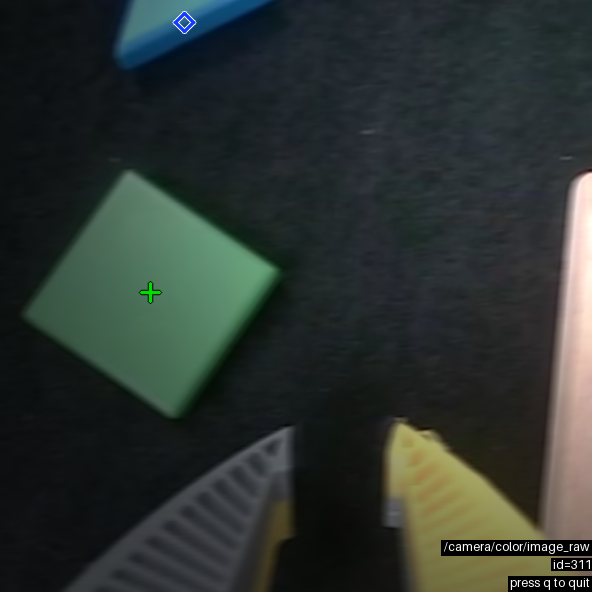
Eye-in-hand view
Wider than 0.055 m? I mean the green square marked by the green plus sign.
No.
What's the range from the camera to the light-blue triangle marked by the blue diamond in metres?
I'd estimate 0.131 m.
